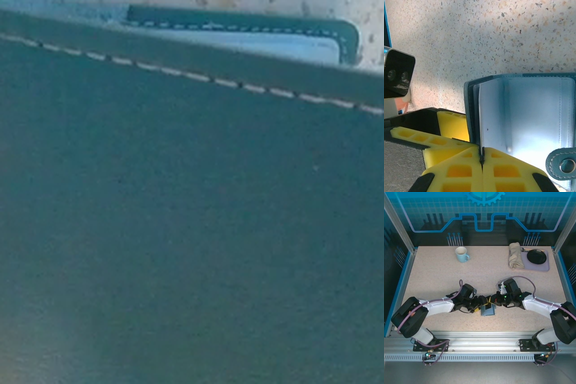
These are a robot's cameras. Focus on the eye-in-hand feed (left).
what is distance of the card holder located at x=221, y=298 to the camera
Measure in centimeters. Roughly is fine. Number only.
8

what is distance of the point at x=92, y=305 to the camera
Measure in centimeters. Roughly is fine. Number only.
8

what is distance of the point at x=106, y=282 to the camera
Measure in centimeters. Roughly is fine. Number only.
8

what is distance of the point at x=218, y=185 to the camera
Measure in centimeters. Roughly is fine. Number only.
7

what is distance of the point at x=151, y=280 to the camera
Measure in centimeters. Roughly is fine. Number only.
8

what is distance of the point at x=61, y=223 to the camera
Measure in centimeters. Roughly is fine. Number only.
8

